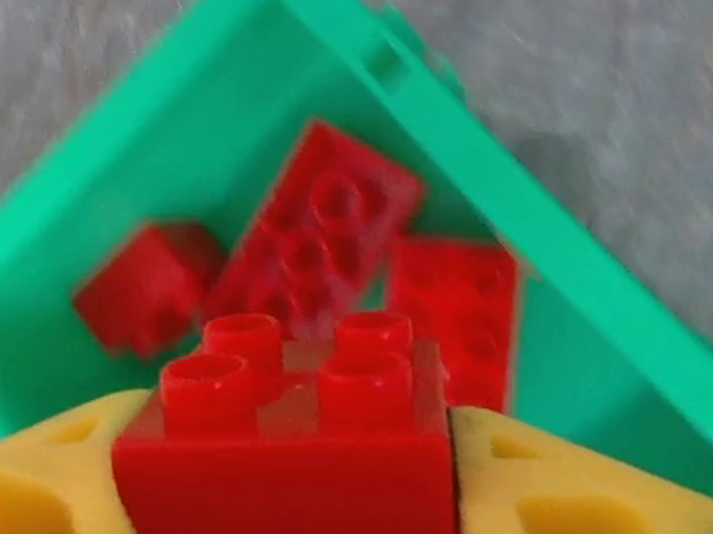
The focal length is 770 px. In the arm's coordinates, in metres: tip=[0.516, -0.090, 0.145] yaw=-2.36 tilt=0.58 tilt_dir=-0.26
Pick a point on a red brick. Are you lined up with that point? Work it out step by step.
Red brick: at (285, 468)
Going straight down, the gripper lands at: (444, 317)
Offset right in the picture ~ 0.007 m (measured in the arm's xy plane; from this camera angle, the point appears left of the landing spot)
Offset up in the picture ~ 0.009 m (measured in the arm's xy plane; from this camera angle, the point appears below the landing spot)
Picture right, in the arm's axes = (cos(yaw), sin(yaw)) = (cos(-2.36), sin(-2.36)) = (-0.710, -0.704)
Picture up, in the arm's axes = (-sin(yaw), cos(yaw)) = (0.704, -0.710)
Move = offset right * picture right + offset up * picture up = 0.007 * (-0.710, -0.704) + 0.009 * (0.704, -0.710) = (0.001, -0.011) m
Target = tip + move = (0.516, -0.090) + (0.001, -0.011) = (0.517, -0.101) m
Distance to move = sqrt(0.001**2 + (-0.011)**2) = 0.011 m
Lined up (within 0.02 m)? 0.011 < 0.02, so yes
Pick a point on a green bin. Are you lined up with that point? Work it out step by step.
Green bin: at (578, 238)
Going straight down, the gripper lands at: (444, 317)
Offset right in the picture ~ 0.030 m
Offset up in the picture ~ 0.023 m
Picture right, in the arm's axes = (cos(yaw), sin(yaw)) = (cos(-2.36), sin(-2.36)) = (-0.710, -0.704)
Picture up, in the arm's axes = (-sin(yaw), cos(yaw)) = (0.704, -0.710)
Move = offset right * picture right + offset up * picture up = 0.030 * (-0.710, -0.704) + 0.023 * (0.704, -0.710) = (-0.005, -0.037) m
Target = tip + move = (0.516, -0.090) + (-0.005, -0.037) = (0.511, -0.127) m
Distance to move = sqrt((-0.005)**2 + (-0.037)**2) = 0.037 m
Lined up (within 0.02 m)? 0.037 >= 0.02, so no
